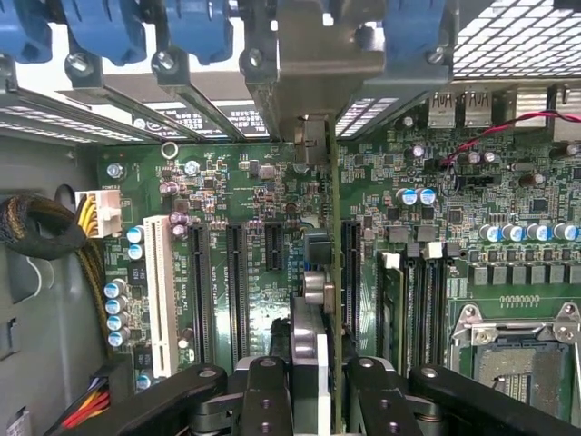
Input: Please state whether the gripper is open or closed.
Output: The gripper appears to be closed, with its jaws brought together near the centre of the view.
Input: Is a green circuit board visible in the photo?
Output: Yes, it is.
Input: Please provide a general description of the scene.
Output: The photo looks into an open metal computer case containing a green circuit board with slots, capacitors and a processor socket. Blue plastic parts and perforated metal line the top, and bundled cables run along the left side. A black gripper reaches in from the bottom edge.
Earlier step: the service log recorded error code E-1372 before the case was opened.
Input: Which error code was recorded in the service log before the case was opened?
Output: The recorded error code was E-1372.
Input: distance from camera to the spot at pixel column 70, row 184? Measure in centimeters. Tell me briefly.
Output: I'd estimate 18 centimetres.
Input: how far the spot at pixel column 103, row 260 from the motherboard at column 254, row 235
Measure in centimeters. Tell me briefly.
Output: That's roughly 8 centimetres.
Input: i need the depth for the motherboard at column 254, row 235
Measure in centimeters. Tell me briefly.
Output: Around 19 centimetres.
